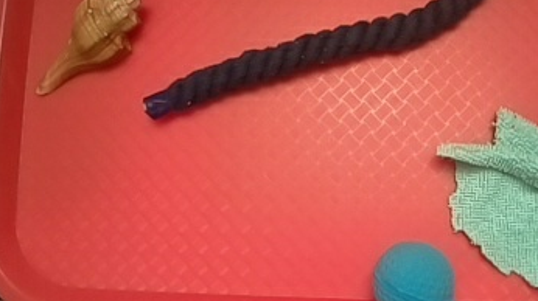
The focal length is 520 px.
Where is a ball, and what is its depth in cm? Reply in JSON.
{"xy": [414, 283], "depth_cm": 24.6}
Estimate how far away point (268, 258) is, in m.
0.285
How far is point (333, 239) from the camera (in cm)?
28.4
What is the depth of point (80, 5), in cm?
28.9
